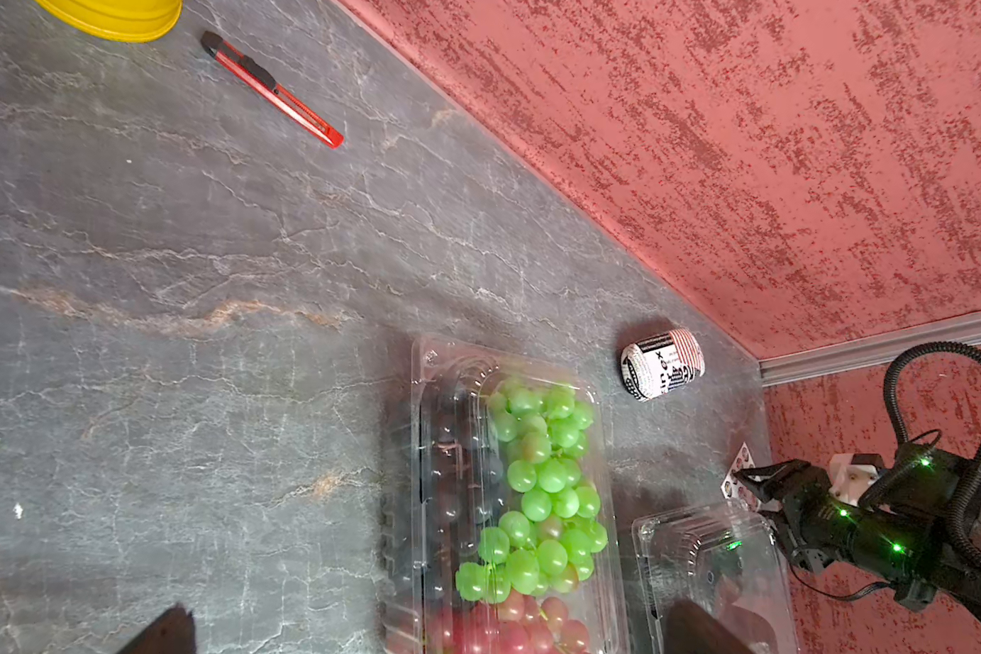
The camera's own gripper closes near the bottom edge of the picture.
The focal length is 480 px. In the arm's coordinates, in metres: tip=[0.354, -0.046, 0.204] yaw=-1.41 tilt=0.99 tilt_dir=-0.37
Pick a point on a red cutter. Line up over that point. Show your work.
Red cutter: pixel (239, 64)
Spot straight below the gripper: (195, 575)
Offset right in the image ≈ -0.019 m, ignoring height (the point only appears right of the landing spot because of the viewpoint)
Offset up in the image ≈ 0.293 m
Image right, in the arm's axes = (cos(yaw), sin(yaw)) = (cos(-1.41), sin(-1.41)) = (0.160, -0.987)
Image up, in the arm's axes = (-sin(yaw), cos(yaw)) = (0.987, 0.160)
Move = offset right × image right + offset up × image up = -0.019 × (0.160, -0.987) + 0.293 × (0.987, 0.160) = (0.286, 0.066) m
Target = tip + move = (0.354, -0.046) + (0.286, 0.066) = (0.640, 0.020) m
Distance to move = √(0.286² + 0.066²) = 0.294 m
Lined up before the move (within 0.02 m)? 0.294 ≥ 0.02, so no
